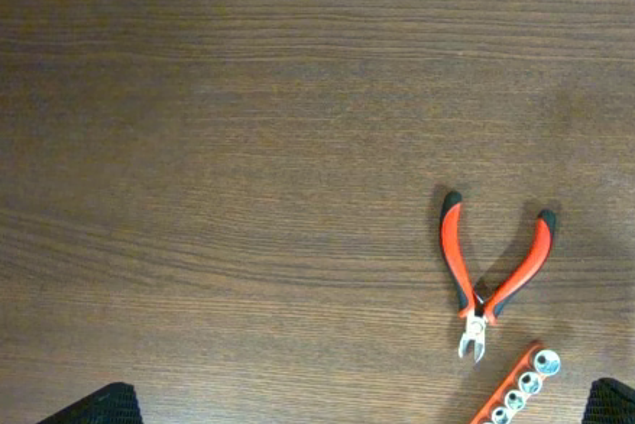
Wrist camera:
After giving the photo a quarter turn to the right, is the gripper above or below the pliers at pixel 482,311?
above
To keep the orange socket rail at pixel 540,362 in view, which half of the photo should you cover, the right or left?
left
